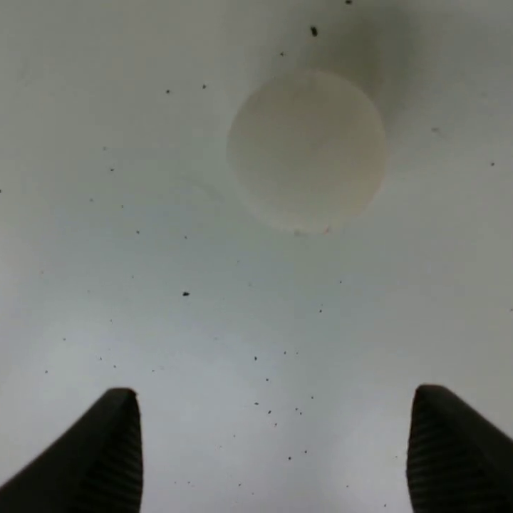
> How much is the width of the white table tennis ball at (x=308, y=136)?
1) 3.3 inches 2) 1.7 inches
2
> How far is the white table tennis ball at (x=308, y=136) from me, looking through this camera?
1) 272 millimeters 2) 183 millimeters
2
